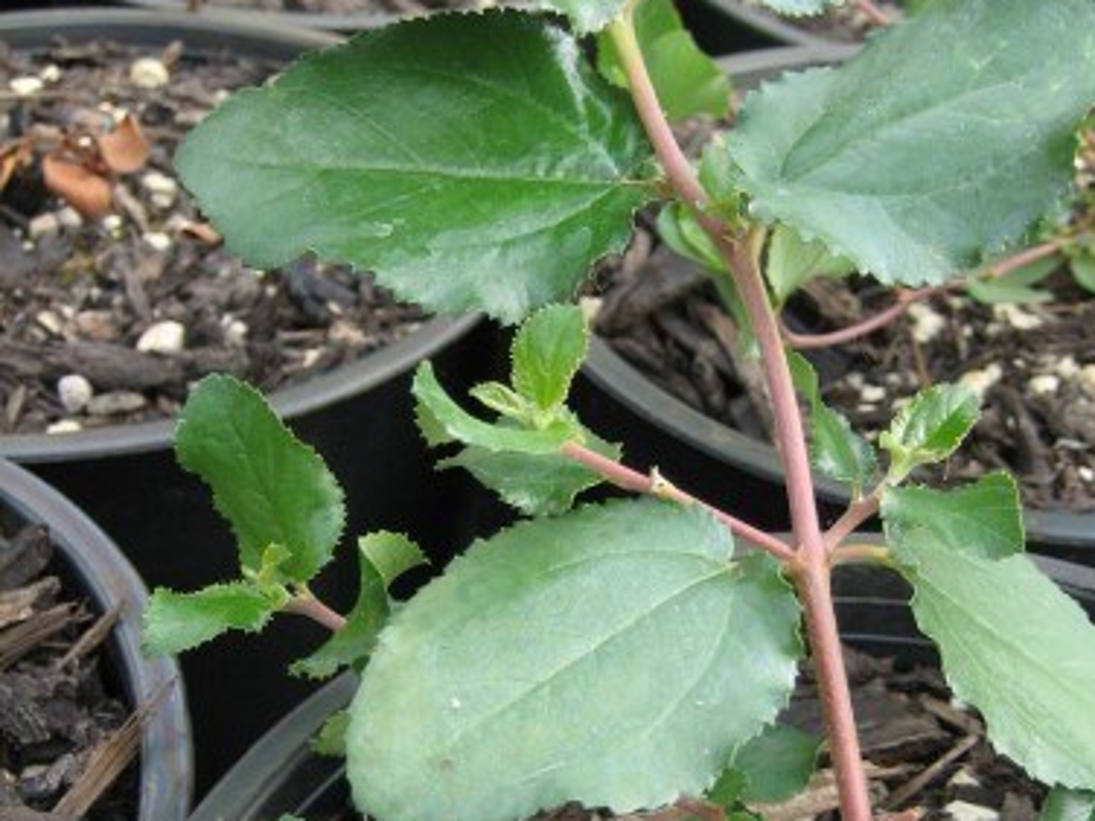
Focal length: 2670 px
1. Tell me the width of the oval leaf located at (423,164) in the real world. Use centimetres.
3.2 centimetres
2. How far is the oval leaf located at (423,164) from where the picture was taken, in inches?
11.9 inches
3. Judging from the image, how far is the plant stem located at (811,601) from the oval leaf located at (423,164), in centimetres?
6.6 centimetres
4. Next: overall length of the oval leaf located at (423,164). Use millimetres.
53 millimetres
